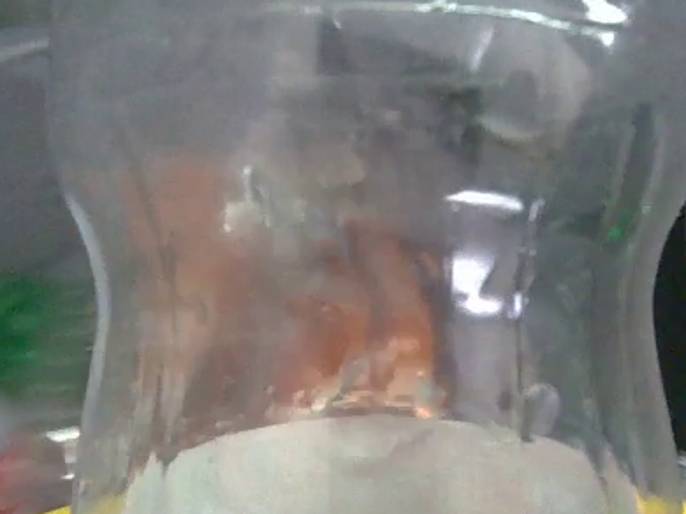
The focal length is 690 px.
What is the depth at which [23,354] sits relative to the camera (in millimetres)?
301

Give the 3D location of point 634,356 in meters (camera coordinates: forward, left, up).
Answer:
(0.496, -0.213, -0.073)

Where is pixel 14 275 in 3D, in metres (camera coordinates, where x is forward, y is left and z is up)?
(0.330, 0.155, -0.009)

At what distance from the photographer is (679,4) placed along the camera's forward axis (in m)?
0.52

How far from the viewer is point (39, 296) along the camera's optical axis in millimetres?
323

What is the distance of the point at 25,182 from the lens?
338 mm

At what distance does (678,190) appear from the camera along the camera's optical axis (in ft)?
1.95

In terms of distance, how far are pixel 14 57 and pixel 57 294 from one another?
10.8cm

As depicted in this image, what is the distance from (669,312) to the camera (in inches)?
19.06

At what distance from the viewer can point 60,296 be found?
1.075 feet

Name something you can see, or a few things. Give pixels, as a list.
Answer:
- clear bottle (372, 284)

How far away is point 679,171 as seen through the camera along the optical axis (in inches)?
23.74
